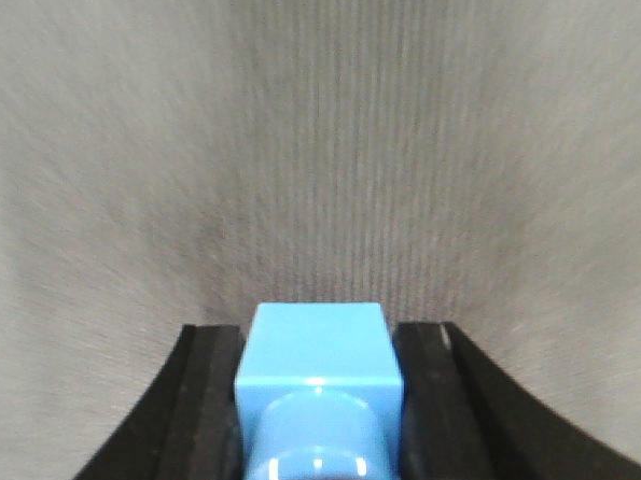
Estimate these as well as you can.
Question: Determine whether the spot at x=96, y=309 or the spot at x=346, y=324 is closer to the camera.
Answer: spot at x=346, y=324

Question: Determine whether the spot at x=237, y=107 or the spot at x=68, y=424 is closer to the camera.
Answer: spot at x=237, y=107

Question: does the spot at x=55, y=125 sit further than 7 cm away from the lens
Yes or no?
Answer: Yes.

